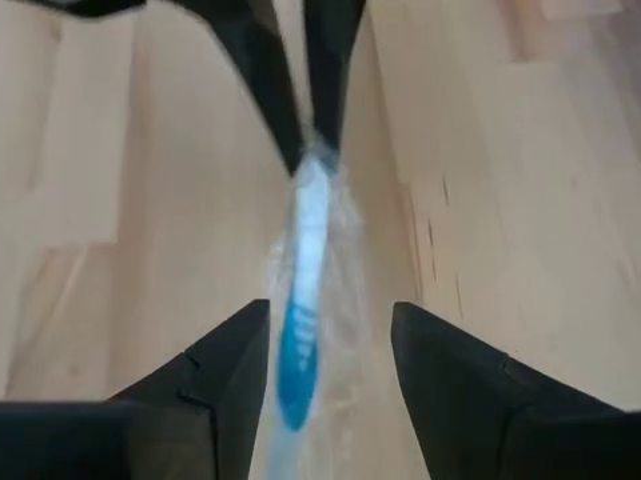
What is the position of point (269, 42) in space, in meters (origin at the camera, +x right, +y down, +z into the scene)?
(-0.016, -0.063, 0.138)

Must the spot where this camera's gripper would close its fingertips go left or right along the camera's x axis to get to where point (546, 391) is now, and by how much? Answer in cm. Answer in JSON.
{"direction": "right", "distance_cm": 2.8}

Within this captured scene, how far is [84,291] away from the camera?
19.6 cm

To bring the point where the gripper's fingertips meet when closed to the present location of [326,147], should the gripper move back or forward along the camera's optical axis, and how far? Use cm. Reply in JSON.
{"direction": "forward", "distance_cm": 3.9}

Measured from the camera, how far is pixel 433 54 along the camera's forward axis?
0.24m

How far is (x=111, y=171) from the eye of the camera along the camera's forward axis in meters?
0.22

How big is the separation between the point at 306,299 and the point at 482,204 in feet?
0.38

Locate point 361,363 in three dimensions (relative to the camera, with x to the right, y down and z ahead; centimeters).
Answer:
(1.7, 5.1, 18.2)

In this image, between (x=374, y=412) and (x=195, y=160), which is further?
(x=195, y=160)

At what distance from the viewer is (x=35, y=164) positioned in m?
0.22

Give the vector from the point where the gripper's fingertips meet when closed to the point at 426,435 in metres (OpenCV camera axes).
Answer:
(0.016, 0.019, -0.023)

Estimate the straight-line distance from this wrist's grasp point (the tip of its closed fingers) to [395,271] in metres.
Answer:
0.09

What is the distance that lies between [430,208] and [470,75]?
0.264ft

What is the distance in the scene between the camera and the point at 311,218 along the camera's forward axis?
14.0cm

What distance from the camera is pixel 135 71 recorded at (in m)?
0.24

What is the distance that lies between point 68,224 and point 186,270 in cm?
6.7

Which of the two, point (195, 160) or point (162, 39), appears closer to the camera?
point (195, 160)

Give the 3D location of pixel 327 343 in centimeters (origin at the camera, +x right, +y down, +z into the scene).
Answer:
(0.3, 4.4, 18.5)

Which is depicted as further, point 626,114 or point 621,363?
point 626,114

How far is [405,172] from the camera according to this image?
0.695ft

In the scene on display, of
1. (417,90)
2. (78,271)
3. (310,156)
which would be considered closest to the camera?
(310,156)

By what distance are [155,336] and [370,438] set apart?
100 mm

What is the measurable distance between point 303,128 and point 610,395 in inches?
6.22

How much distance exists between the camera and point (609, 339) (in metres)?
0.18

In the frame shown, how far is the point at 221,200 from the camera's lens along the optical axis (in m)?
0.21

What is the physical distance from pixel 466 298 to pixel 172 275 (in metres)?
0.13

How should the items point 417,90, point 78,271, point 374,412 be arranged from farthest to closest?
point 417,90
point 78,271
point 374,412
